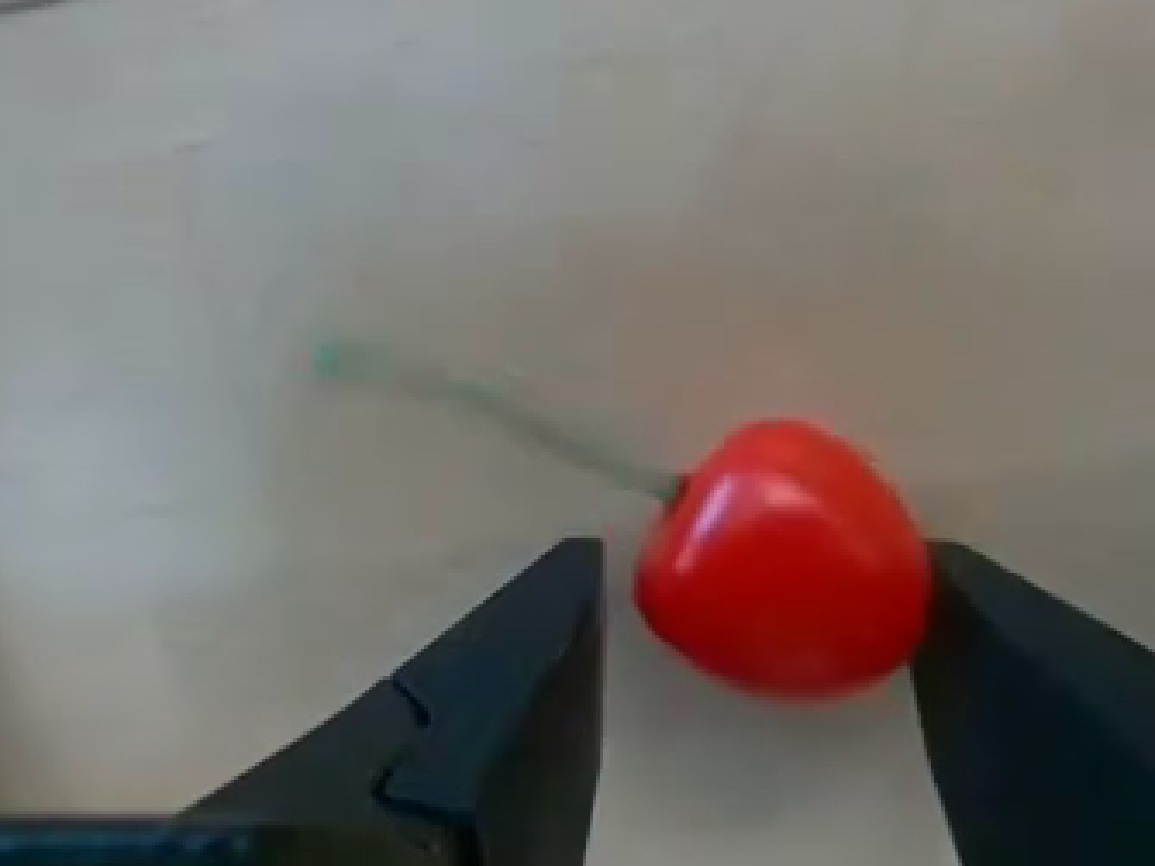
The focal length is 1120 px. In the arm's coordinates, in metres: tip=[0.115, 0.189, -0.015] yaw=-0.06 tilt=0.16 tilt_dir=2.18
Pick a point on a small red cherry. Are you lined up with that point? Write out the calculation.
Small red cherry: at (787, 553)
Spot straight below the gripper: (781, 603)
Gap right in the picture ~ 0.000 m
Gap up in the picture ~ 0.009 m
Picture right, in the arm's axes = (cos(yaw), sin(yaw)) = (cos(-0.06), sin(-0.06)) = (0.998, -0.060)
Picture up, in the arm's axes = (-sin(yaw), cos(yaw)) = (0.060, 0.998)
Move = gap right * picture right + gap up * picture up = 0.000 * (0.998, -0.060) + 0.009 * (0.060, 0.998) = (0.001, 0.009) m
New position = tip + move = (0.115, 0.189) + (0.001, 0.009) = (0.116, 0.198) m
Length of the move = sqrt(0.001**2 + 0.009**2) = 0.009 m
Lined up (within 0.02 m)? 0.009 < 0.02, so yes
